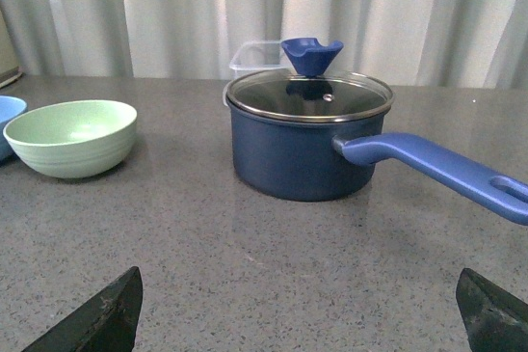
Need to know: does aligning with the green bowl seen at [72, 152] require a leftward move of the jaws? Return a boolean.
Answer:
true
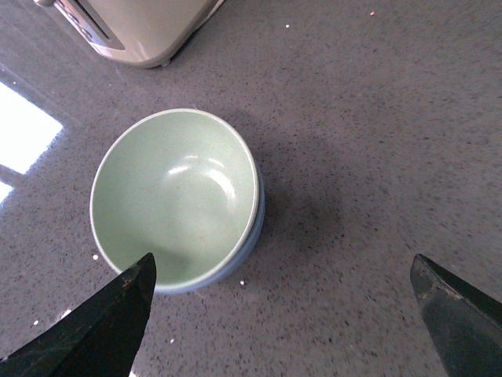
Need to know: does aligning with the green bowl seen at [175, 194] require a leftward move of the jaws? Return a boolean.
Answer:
true
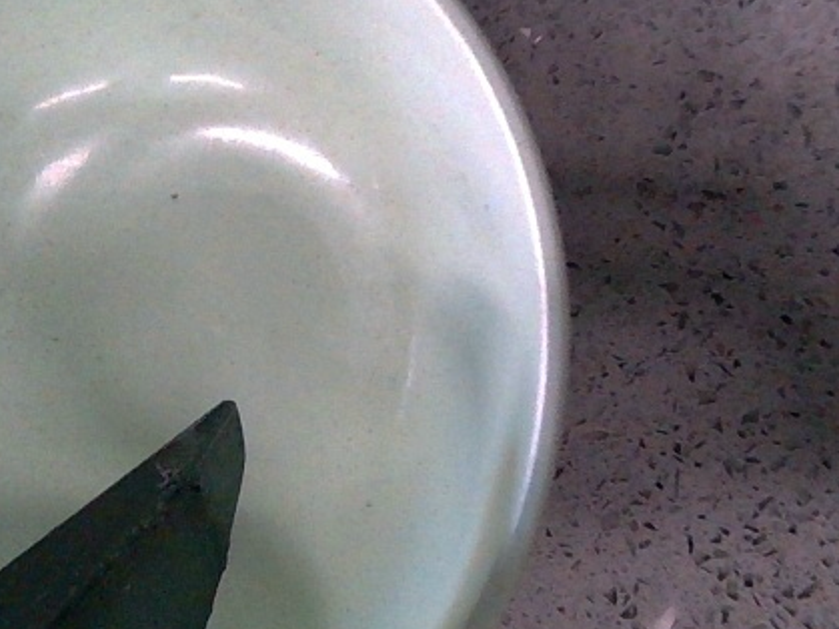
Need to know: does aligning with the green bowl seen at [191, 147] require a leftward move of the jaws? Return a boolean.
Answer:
true
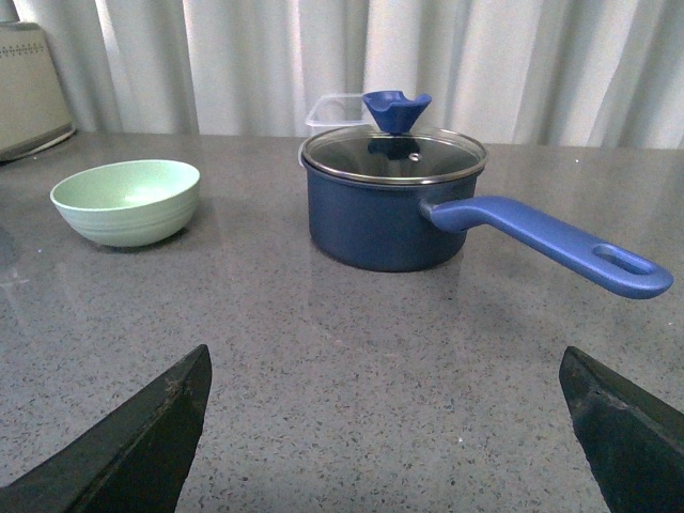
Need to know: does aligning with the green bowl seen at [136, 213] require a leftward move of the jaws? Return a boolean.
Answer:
true
